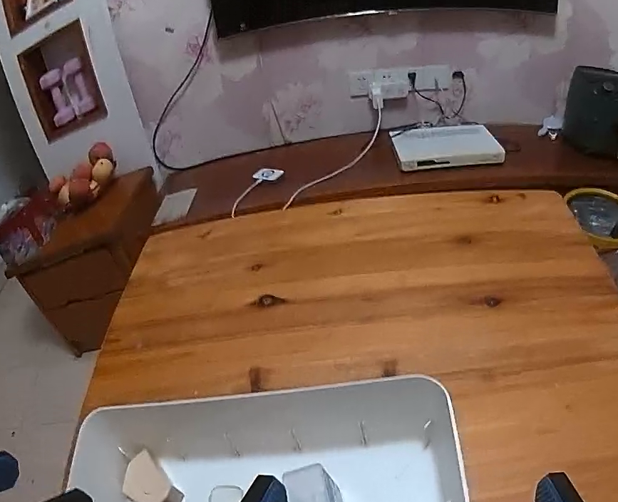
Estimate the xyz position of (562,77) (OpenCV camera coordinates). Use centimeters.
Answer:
(83.2, -68.2, 130.8)

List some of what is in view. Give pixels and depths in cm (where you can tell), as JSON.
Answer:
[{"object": "low wooden cabinet", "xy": [406, 176], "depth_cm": 122.8}, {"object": "tray", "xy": [464, 475]}, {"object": "white set-top box", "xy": [448, 147], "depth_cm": 124.9}, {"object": "yellow-rimmed bin", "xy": [603, 214], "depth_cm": 110.0}]

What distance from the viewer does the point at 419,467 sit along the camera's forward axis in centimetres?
31.2

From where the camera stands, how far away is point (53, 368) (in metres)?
1.476

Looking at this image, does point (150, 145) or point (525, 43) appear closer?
point (525, 43)

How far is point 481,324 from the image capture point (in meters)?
0.417

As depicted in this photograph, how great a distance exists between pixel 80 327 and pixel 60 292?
0.170 metres

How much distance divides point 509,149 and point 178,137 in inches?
44.16

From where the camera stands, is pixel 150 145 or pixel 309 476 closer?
pixel 309 476

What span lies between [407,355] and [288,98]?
4.029ft

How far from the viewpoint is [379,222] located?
58.6cm

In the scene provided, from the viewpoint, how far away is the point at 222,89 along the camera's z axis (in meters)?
1.420

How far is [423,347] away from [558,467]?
0.570 feet

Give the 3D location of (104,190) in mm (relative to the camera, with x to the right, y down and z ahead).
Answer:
(-688, -238, 1362)

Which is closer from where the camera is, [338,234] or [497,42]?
[338,234]

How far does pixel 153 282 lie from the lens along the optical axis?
58.9cm

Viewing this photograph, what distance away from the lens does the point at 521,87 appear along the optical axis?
4.451 ft

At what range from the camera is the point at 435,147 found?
1261 mm
